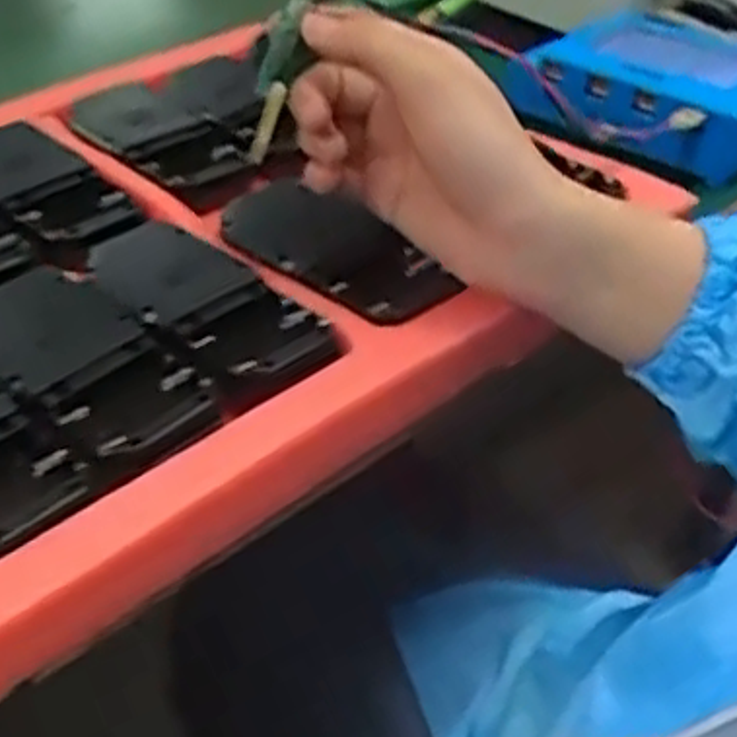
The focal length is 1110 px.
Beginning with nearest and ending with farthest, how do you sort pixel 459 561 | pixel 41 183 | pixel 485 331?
1. pixel 485 331
2. pixel 41 183
3. pixel 459 561

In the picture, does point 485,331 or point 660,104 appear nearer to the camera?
point 485,331

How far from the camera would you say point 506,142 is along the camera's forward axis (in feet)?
1.443

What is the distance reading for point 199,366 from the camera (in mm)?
407

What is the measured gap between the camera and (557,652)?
1.865 ft

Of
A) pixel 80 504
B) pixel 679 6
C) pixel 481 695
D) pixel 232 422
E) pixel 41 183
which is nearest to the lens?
pixel 80 504

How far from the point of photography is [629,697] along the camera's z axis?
0.341 m

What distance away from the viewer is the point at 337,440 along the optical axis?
1.308 feet

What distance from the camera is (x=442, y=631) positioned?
0.601m

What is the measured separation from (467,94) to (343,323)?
0.338 ft

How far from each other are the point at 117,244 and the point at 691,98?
316 mm

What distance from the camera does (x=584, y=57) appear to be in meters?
0.656

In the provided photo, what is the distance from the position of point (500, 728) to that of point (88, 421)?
28.2 centimetres

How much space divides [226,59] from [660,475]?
0.478 m

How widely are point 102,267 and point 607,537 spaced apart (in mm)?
557

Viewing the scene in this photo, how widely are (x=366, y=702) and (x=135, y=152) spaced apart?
34.4 centimetres

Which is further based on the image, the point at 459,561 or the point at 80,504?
the point at 459,561

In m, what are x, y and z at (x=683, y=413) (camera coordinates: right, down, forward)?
(0.119, 0.017, 0.436)

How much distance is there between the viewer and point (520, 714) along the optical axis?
544 millimetres

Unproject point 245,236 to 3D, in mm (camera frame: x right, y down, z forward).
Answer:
(-53, -57, 473)

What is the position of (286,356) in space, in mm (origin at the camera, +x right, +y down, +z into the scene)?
(-30, -4, 410)

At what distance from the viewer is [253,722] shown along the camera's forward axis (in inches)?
25.37

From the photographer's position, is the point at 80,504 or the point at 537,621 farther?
the point at 537,621
